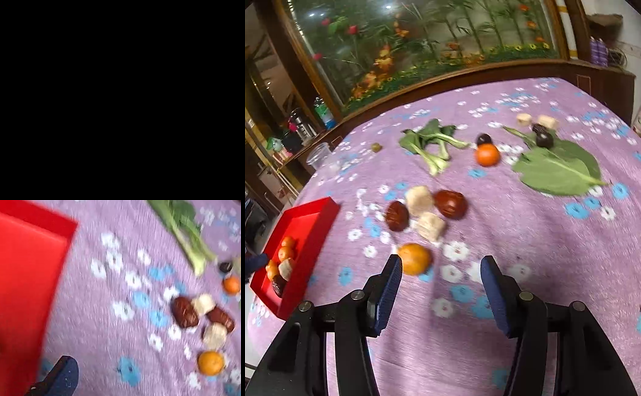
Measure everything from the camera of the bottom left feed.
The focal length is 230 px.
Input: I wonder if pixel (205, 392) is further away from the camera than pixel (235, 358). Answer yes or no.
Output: no
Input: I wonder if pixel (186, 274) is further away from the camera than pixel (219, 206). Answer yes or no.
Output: no
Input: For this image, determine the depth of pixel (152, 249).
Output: 321 mm
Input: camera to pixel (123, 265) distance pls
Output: 280 mm
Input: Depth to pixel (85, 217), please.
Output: 289 mm
